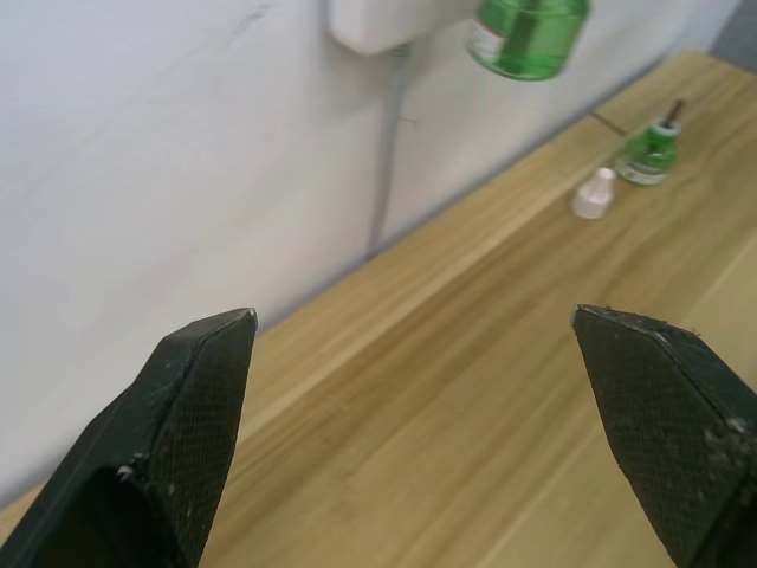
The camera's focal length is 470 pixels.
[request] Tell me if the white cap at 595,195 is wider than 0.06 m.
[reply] No.
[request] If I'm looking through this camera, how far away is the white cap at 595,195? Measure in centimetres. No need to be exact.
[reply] It's 39 cm away.
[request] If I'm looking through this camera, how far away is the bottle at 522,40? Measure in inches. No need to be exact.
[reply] Its depth is about 7 in.
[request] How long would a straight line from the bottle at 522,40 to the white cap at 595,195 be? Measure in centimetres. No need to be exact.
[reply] I get 24 cm.
